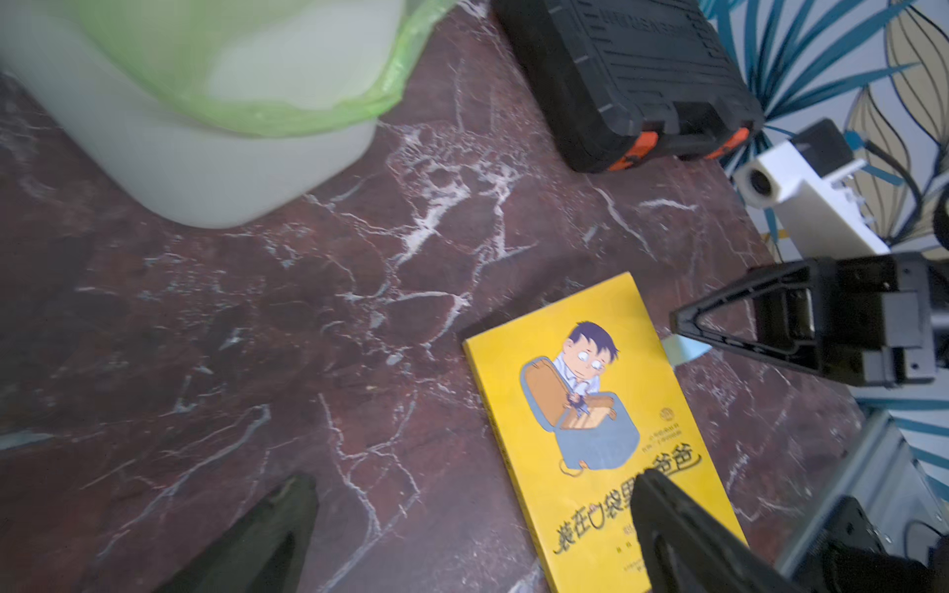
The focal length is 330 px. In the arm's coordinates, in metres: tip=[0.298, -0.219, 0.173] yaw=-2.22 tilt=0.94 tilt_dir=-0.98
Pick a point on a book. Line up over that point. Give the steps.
Book: at (581, 392)
Where the gripper would land: (379, 462)
Offset right in the image ≈ 0.162 m
Offset up in the image ≈ 0.049 m
Image right, in the arm's axes = (cos(yaw), sin(yaw)) = (cos(-2.22), sin(-2.22)) = (-0.605, -0.797)
Image up, in the arm's axes = (-sin(yaw), cos(yaw)) = (0.797, -0.605)
Move = offset right × image right + offset up × image up = 0.162 × (-0.605, -0.797) + 0.049 × (0.797, -0.605) = (-0.059, -0.159) m
Target = tip + move = (0.298, -0.219) + (-0.059, -0.159) = (0.239, -0.378) m
Distance to move = √((-0.059)² + (-0.159)²) = 0.170 m
Already lined up (within 0.02 m)? 0.170 ≥ 0.02, so no
